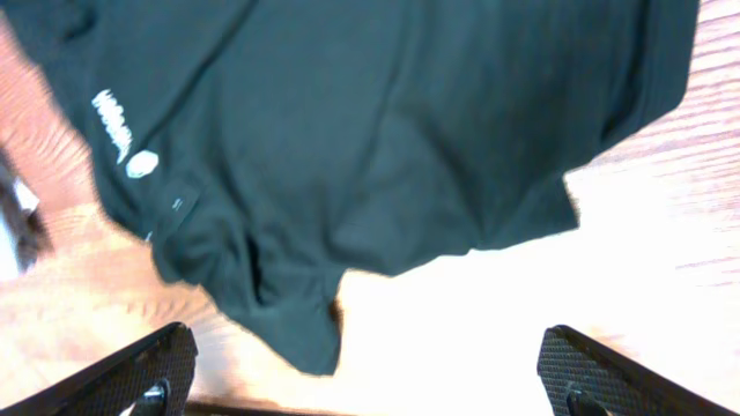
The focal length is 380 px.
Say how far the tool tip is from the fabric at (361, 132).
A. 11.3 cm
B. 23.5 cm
B
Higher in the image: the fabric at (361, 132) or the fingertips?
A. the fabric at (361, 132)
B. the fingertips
A
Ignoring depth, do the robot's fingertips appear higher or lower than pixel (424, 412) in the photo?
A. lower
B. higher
B
